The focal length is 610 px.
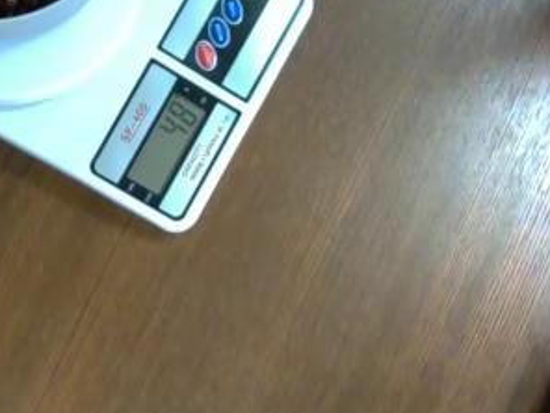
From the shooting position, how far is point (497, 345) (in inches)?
14.10

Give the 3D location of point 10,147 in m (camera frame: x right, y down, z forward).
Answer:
(-0.145, -0.033, 0.316)

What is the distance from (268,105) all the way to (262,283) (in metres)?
0.100

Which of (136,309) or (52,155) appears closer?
(52,155)

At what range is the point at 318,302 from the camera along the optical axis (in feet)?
1.116

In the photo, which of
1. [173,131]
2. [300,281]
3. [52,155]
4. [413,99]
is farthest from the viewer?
[413,99]

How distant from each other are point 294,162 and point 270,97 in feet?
0.128

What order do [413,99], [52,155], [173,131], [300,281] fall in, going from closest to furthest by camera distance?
[52,155] < [173,131] < [300,281] < [413,99]

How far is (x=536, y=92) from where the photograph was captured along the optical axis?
382 millimetres

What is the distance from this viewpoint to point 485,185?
0.369m

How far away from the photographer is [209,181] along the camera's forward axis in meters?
0.321

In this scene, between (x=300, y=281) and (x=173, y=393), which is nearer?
(x=173, y=393)

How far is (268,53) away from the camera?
33.7 centimetres

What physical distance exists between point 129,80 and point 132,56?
0.042 feet

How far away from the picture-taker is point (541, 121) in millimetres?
381

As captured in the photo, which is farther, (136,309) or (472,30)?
(472,30)

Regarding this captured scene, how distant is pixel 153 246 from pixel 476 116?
0.198m

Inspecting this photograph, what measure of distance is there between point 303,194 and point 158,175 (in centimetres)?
8.3

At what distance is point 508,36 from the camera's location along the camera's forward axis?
0.383m

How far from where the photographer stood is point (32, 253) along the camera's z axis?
1.021 ft

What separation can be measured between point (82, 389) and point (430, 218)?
0.705 feet

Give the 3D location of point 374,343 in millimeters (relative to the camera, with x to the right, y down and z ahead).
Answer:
(53, 76, 344)

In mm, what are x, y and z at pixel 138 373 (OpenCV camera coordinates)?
(-73, 90, 314)
